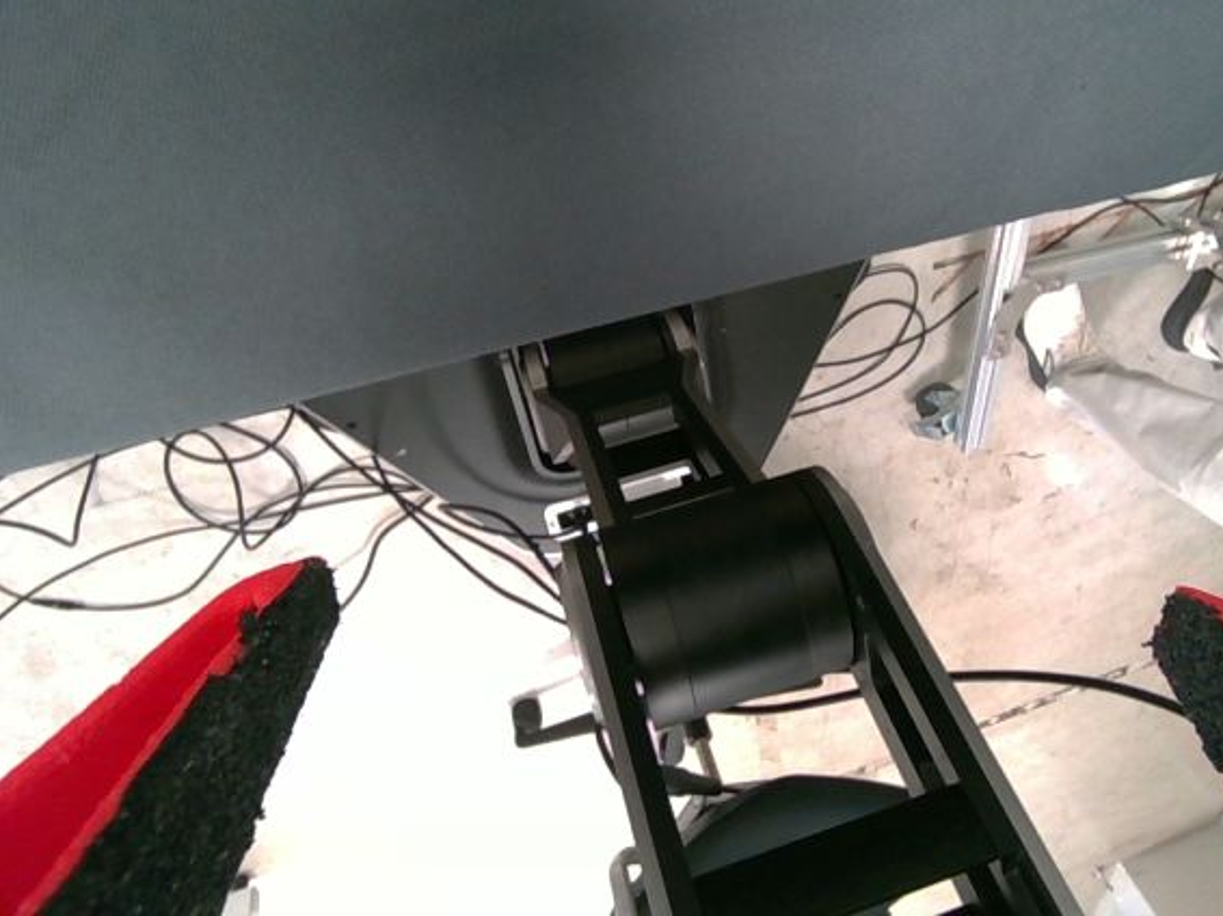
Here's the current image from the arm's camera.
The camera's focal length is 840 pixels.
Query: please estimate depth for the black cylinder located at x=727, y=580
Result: 45.2cm
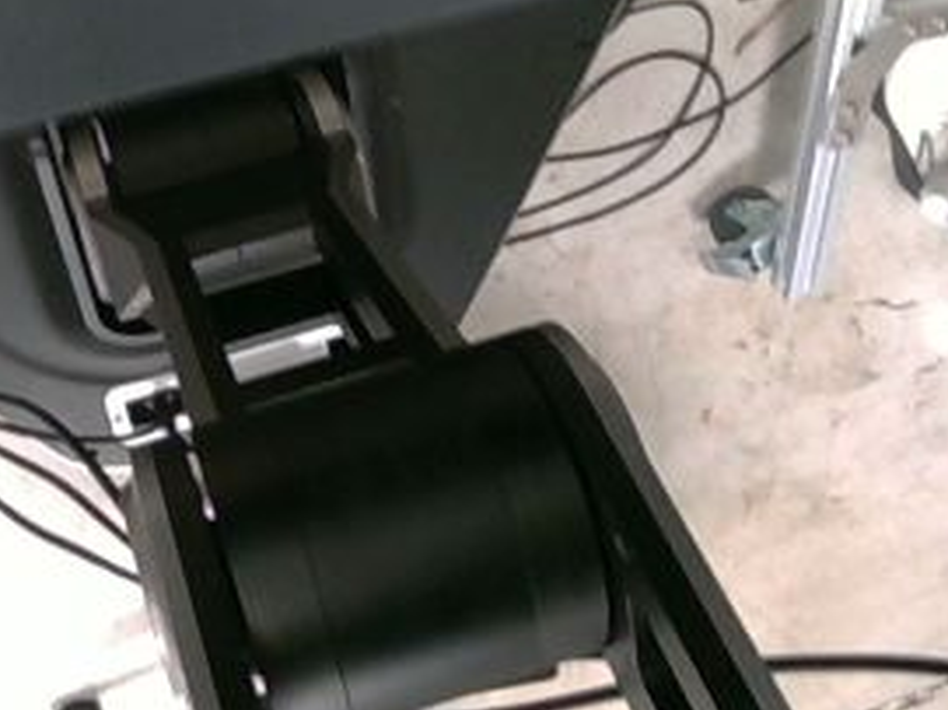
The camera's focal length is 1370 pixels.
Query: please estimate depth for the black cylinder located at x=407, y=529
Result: 44.6cm
